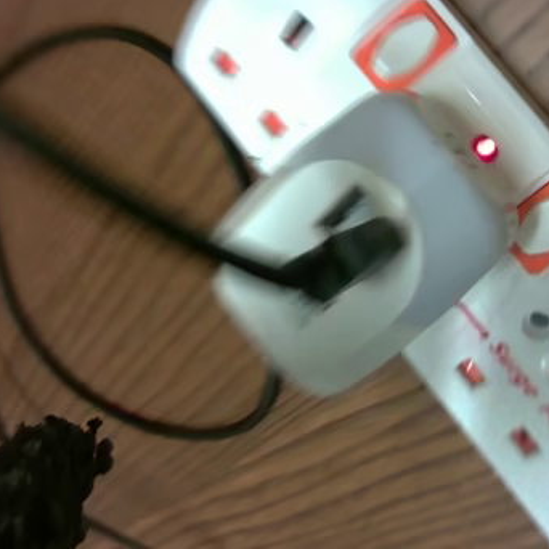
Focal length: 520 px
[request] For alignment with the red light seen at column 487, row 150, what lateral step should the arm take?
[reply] Centering the tool tip on the red light seen at column 487, row 150 calls for a sideways translation of 33 millimeters right.
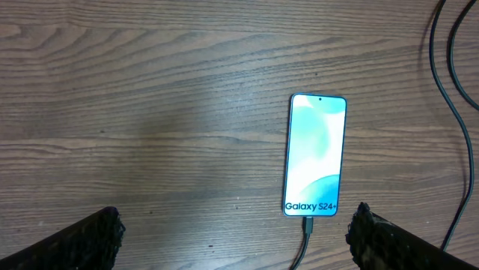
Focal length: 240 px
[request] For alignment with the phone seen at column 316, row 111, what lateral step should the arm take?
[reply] Centering the tool tip on the phone seen at column 316, row 111 calls for a sideways translation of 98 millimeters right.
